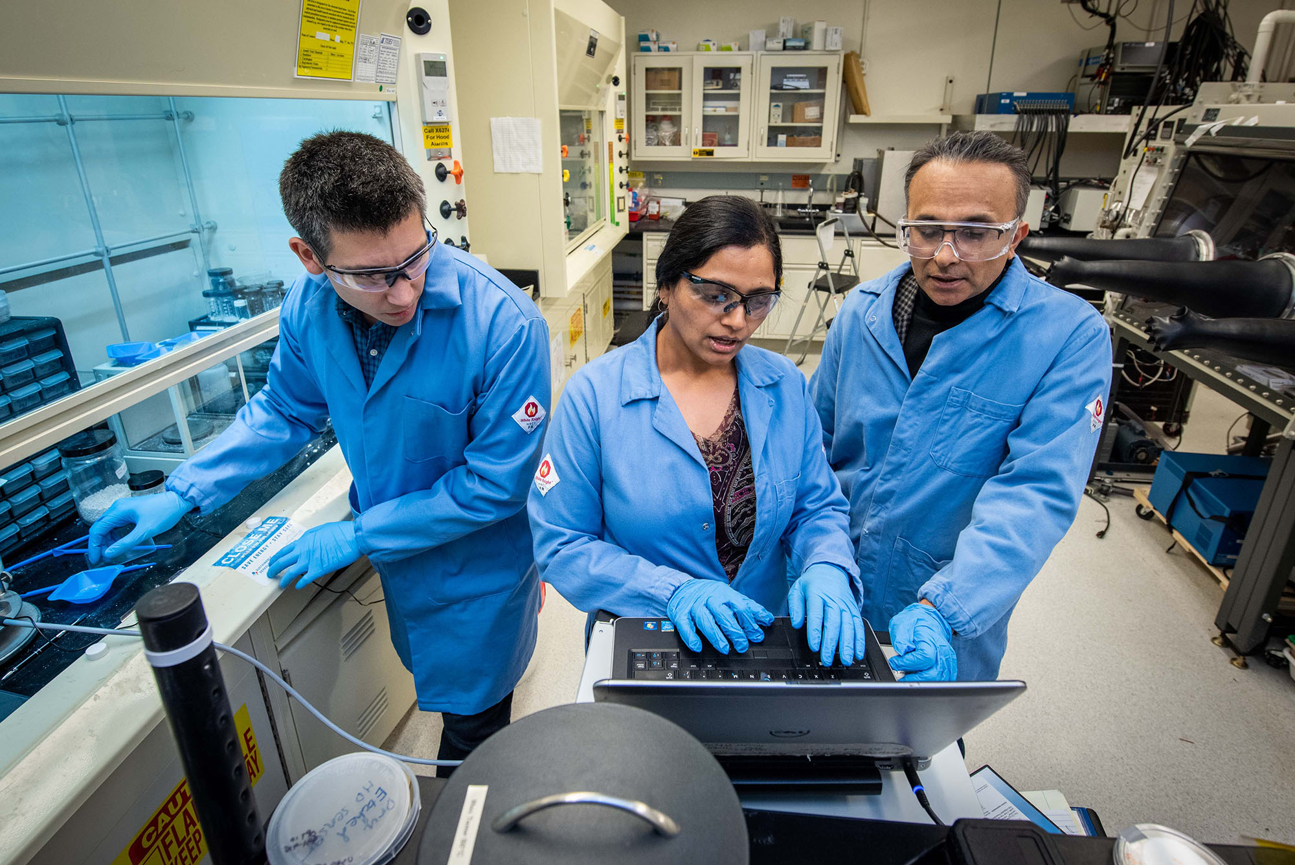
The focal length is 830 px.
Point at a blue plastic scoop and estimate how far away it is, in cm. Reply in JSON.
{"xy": [85, 584], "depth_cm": 114.5}
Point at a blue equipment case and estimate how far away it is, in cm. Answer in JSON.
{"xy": [1208, 499], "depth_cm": 220.1}
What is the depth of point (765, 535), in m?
1.099
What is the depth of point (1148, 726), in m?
1.823
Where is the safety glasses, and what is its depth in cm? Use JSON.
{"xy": [959, 241], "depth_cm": 112.6}
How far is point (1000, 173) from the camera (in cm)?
110.0
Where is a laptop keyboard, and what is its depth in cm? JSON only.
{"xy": [741, 666], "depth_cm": 83.4}
